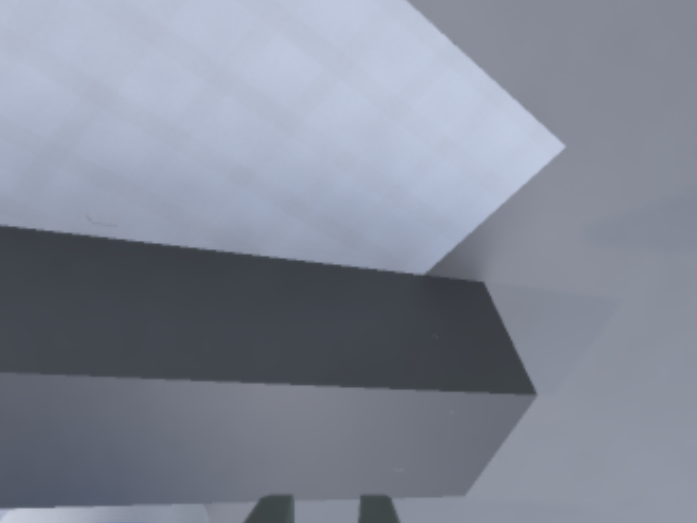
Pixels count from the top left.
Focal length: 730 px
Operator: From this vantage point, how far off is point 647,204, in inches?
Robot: About 7.6 inches from the camera.
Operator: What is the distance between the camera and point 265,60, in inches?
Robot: Close to 5.7 inches.
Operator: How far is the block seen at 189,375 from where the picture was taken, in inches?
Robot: Estimated at 5.6 inches.
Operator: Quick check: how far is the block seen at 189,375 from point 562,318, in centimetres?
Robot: Around 12.1 centimetres.
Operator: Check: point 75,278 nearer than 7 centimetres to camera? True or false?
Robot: false
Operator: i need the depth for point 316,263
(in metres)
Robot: 0.182 metres.
